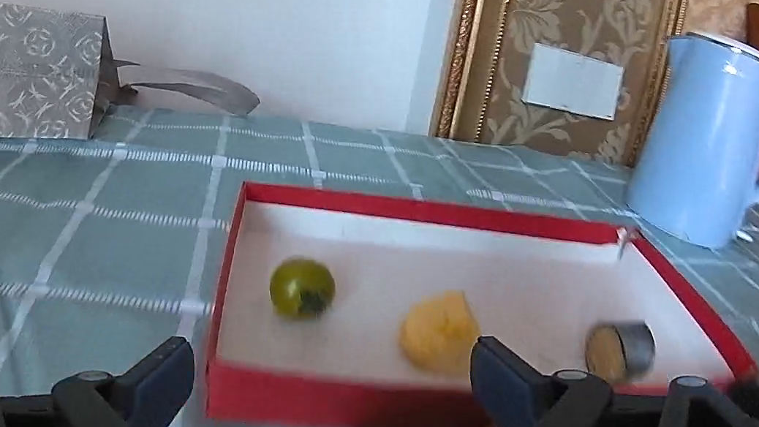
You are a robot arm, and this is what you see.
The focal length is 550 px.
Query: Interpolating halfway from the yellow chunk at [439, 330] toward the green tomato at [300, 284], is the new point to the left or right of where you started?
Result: Left.
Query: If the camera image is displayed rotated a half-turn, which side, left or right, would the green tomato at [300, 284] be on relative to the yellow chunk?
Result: Right.
